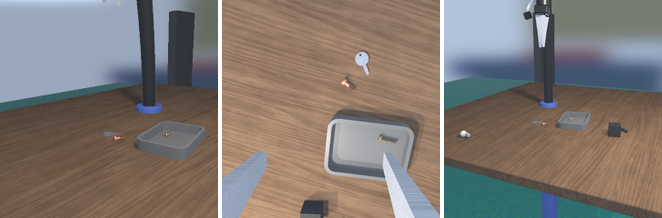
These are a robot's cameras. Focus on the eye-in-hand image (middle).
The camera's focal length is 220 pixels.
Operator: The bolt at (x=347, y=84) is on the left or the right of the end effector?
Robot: I'm going with right.
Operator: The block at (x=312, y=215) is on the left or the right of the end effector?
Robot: I'm going with left.
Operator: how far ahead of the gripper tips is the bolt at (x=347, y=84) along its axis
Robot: About 300 millimetres.
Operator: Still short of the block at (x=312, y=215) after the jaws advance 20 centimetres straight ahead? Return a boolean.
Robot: true
